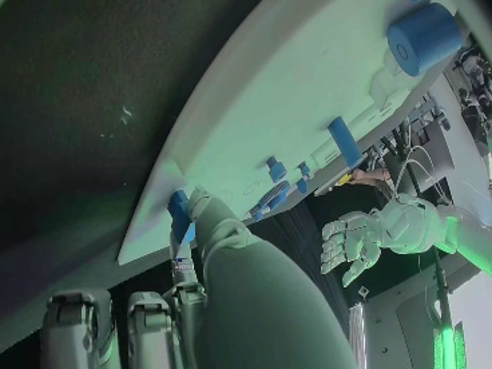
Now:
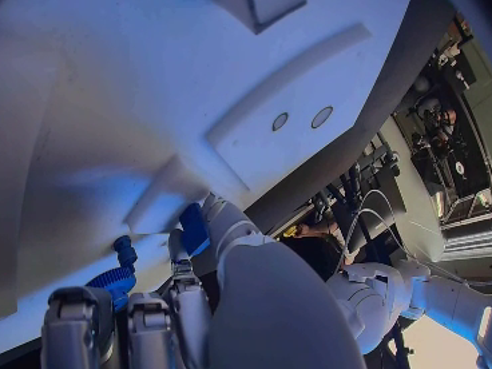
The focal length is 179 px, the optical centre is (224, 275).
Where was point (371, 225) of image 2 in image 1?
[420, 177]
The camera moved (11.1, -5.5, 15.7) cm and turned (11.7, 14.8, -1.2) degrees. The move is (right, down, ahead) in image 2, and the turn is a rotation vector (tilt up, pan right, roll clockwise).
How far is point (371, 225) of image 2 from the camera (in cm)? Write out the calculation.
Match in image 1: (420, 177)
Lens distortion: too large to triangulate
Estimated depth: about 107.0 cm
